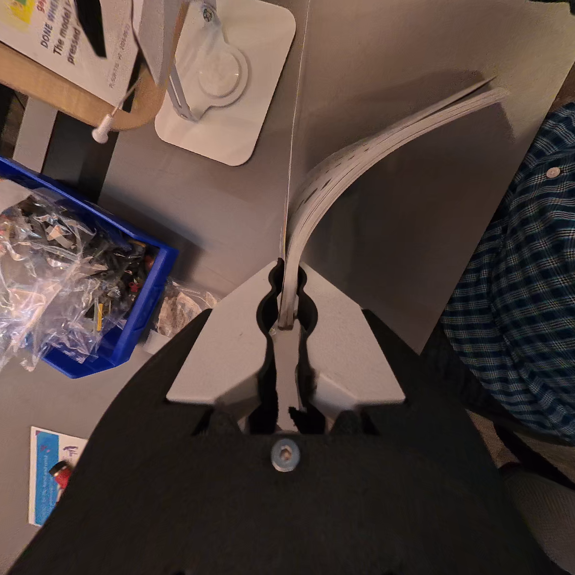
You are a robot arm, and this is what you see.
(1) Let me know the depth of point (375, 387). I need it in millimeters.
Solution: The depth is 66 mm.
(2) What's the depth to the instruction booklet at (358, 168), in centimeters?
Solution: Roughly 12.4 cm.
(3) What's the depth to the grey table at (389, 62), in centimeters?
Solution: The grey table at (389, 62) sits about 33.0 cm away.
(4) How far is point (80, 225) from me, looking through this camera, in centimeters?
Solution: That's 27.1 cm.
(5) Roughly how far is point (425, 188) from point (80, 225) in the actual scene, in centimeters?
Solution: About 43.4 cm apart.
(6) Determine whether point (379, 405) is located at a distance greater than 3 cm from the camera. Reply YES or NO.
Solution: YES.
